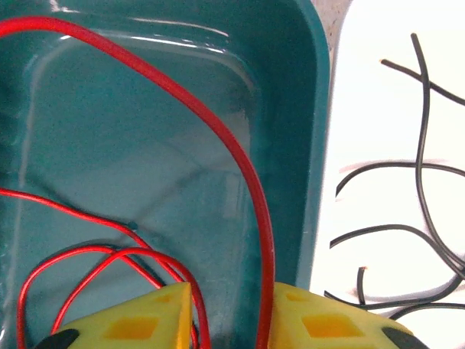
aim check on the teal bin at x=77, y=130, tolerance 4 centimetres
Yes or no?
No
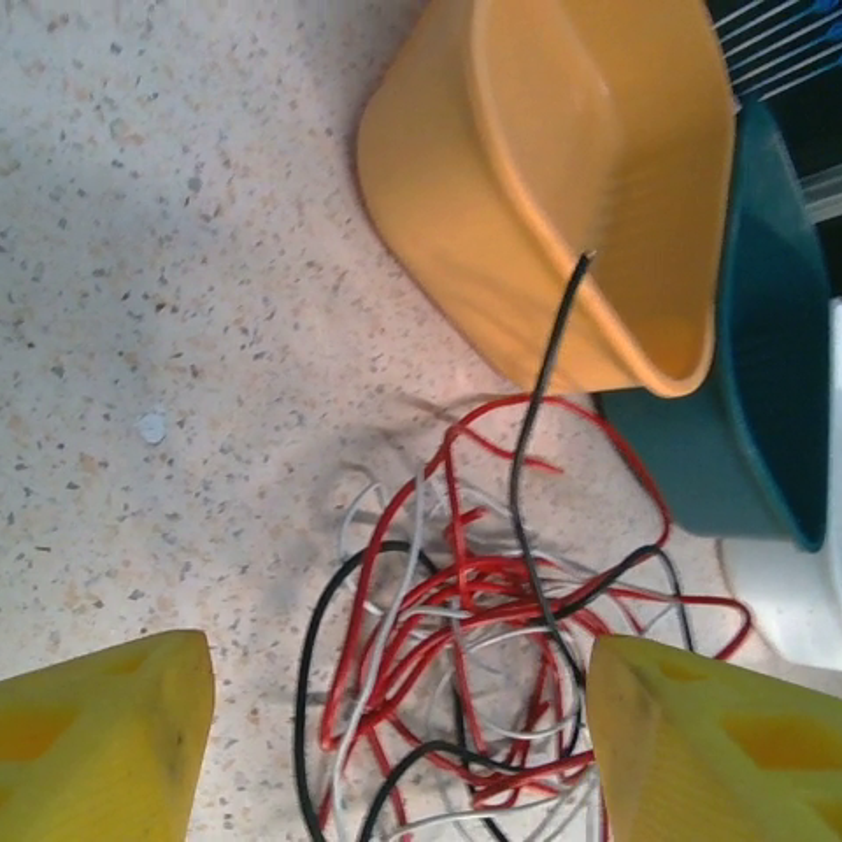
aim check on the yellow bin at x=535, y=132, tolerance 4 centimetres
Yes or no?
No
